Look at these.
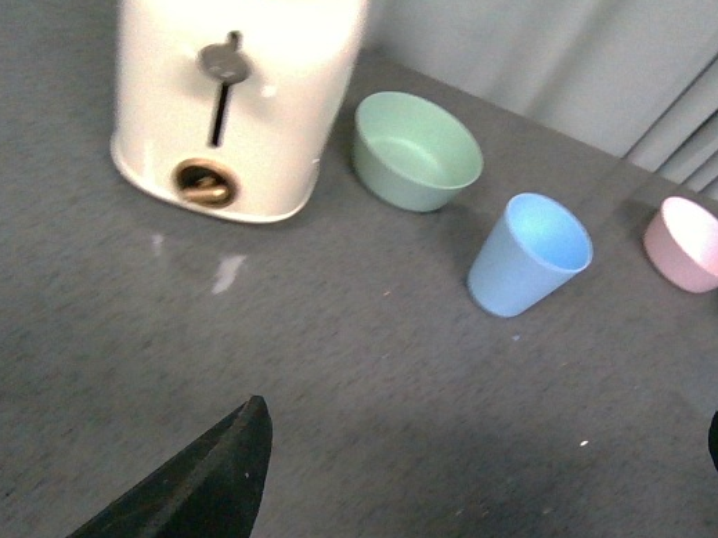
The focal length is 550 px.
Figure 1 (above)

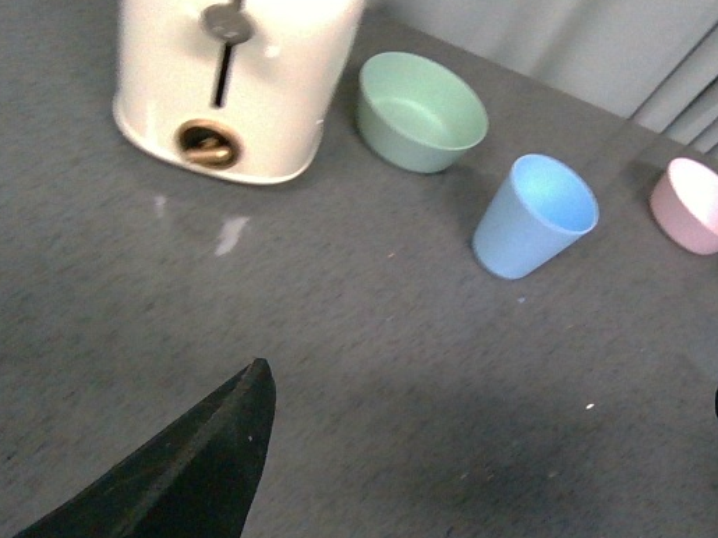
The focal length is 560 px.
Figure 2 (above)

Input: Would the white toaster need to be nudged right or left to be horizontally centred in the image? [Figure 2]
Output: right
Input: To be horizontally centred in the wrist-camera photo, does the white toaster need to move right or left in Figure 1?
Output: right
